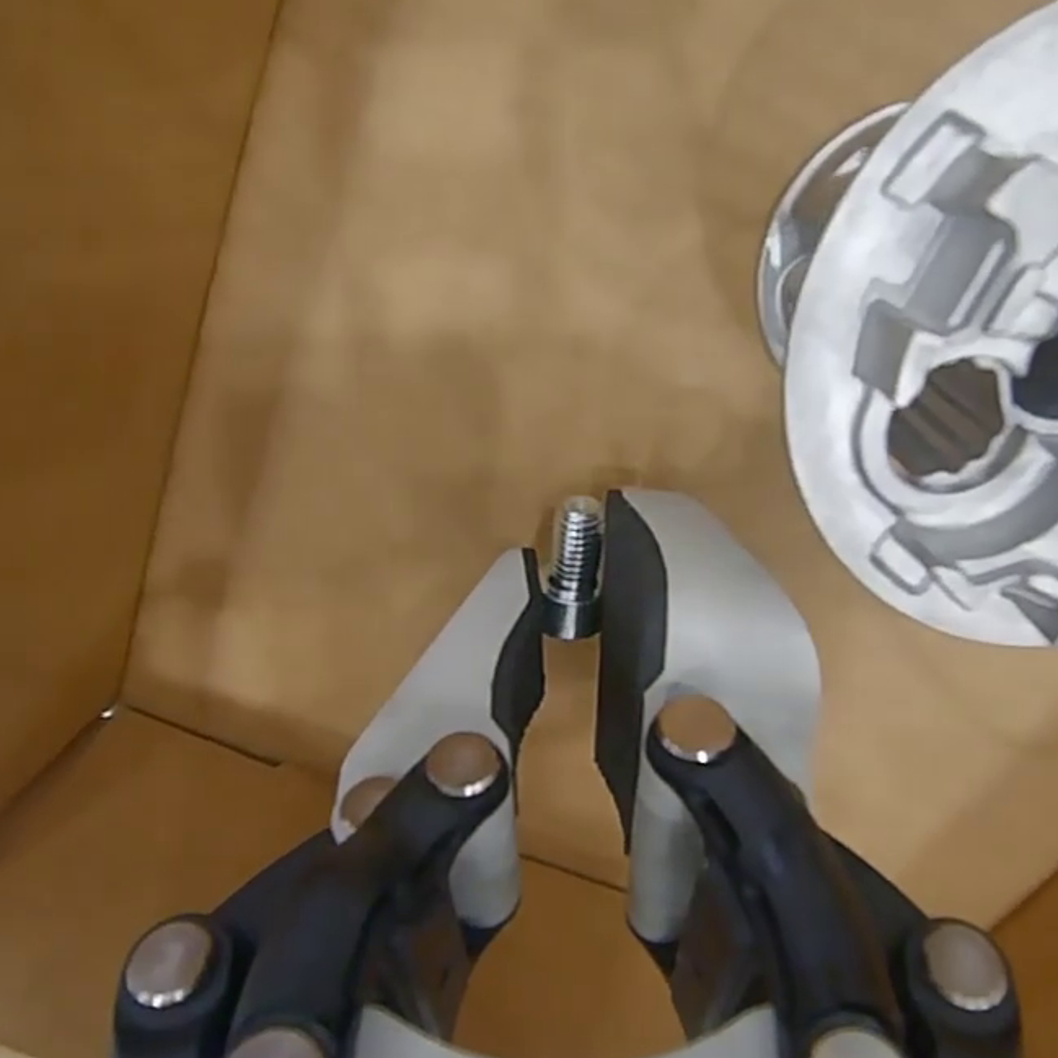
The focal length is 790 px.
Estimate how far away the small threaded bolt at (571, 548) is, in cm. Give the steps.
Physical span ~ 2.3 cm
Edges: (565, 639), (575, 496)
Span in pixels = sqrt((575 - 565)**2 + (639 - 496)**2) = 143 px
Distance from the camera = focal length * physical span / span in pixels = 790 * 2.3 / 143 = 12.7 cm
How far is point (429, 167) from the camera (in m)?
0.111
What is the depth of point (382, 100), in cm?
10.6
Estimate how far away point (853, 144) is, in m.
0.108
